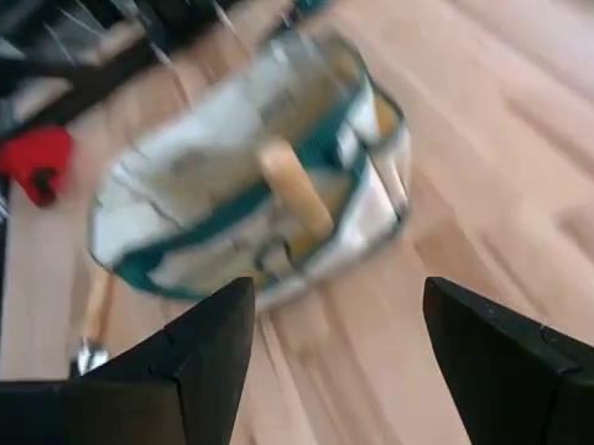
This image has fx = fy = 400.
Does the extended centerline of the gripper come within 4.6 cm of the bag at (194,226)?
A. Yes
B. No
B

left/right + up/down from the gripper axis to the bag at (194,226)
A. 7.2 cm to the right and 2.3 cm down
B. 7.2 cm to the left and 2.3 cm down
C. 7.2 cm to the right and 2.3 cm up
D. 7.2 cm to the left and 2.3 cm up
B

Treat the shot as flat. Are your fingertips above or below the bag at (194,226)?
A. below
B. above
A

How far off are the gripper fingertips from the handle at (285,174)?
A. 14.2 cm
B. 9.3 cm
B

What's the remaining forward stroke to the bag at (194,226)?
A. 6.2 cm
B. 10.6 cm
B

